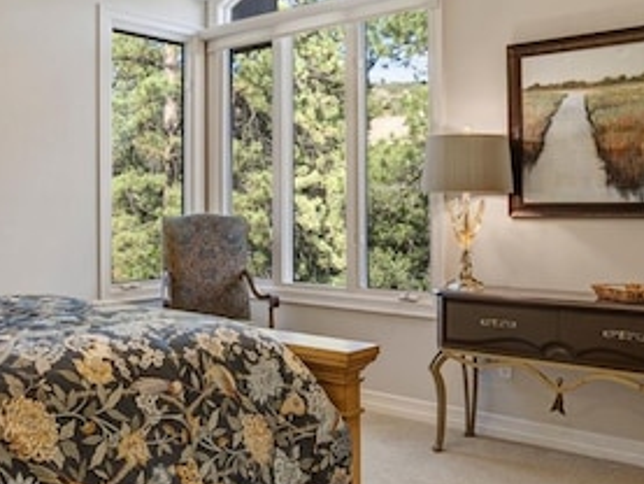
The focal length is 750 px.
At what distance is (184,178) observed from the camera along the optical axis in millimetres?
5184

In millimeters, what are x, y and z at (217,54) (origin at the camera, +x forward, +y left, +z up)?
(5189, 732, 1306)

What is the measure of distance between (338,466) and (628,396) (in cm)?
182

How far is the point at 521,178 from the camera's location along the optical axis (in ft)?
12.3

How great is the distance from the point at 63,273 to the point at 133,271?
0.54 meters

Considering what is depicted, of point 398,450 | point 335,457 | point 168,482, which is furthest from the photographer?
point 398,450

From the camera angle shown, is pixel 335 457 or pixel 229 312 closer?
pixel 335 457

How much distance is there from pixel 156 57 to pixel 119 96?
17.3 inches

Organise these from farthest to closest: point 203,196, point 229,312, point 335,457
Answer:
point 203,196 → point 229,312 → point 335,457

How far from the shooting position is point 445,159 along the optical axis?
3.56 metres

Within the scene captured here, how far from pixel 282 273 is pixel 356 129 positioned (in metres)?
1.09

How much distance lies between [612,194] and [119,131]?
9.83 feet

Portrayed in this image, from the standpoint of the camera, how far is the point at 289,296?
4.81 m

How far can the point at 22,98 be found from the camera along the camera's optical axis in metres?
4.18

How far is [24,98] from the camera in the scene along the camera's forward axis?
165 inches

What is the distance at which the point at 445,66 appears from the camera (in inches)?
159

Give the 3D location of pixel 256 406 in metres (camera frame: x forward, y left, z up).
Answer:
(2.06, 0.18, -0.45)

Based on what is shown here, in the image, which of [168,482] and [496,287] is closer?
[168,482]

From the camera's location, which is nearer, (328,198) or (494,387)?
(494,387)

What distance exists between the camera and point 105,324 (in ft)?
7.31

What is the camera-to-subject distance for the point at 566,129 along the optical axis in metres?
3.59

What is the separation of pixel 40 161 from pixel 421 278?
2.28 meters

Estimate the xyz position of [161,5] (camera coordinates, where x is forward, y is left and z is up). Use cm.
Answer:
(492, 106, 156)
